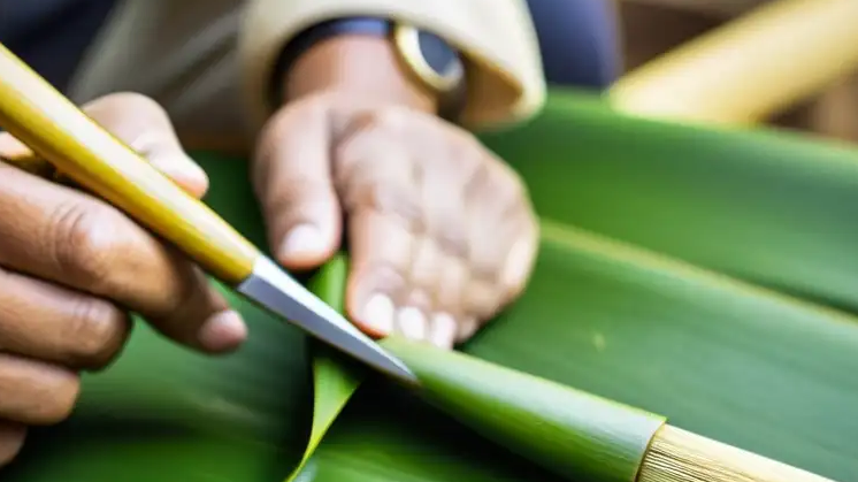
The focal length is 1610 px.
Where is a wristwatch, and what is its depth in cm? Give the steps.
Pixel: (408, 52)
Edge pixels: (290, 40), (465, 71)
Size in pixels = sqrt((465 - 290)^2 + (71 - 40)^2) = 178 px
True size ≈ 7.0 cm
Distance from the camera = focal length * true size / size in pixels = 1610 * 7.0 / 178 = 63.3 cm
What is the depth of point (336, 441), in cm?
51.2
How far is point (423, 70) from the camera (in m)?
0.633
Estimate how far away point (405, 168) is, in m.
0.563
